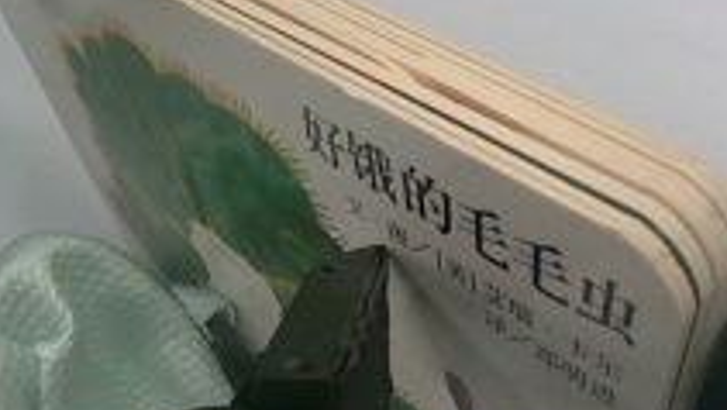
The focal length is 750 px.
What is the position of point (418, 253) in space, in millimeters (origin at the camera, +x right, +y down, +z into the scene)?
(7, 6, 89)

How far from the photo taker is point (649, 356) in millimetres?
67

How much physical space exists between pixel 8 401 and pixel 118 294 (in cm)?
3.4

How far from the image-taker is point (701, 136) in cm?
26.0

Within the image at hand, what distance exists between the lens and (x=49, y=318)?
180 millimetres

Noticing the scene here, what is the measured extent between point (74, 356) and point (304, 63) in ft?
0.398

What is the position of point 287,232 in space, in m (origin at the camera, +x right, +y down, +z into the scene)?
(-0.012, 0.005, 0.126)

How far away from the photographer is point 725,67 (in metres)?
0.287

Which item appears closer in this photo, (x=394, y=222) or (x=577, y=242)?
(x=577, y=242)

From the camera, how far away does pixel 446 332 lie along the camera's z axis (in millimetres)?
95

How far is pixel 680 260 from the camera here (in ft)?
0.198

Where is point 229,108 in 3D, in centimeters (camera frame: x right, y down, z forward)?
(-1.8, -1.3, 10.7)

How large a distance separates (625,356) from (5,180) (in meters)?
0.281

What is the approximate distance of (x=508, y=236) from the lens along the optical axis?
0.073m

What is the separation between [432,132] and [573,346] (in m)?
0.026

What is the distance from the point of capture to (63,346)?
17.7 centimetres

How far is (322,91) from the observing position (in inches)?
3.33

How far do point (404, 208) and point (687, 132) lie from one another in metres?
0.212

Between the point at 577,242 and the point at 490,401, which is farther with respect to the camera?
the point at 490,401

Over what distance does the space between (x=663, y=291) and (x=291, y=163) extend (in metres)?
0.055

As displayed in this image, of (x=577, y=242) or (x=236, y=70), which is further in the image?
(x=236, y=70)
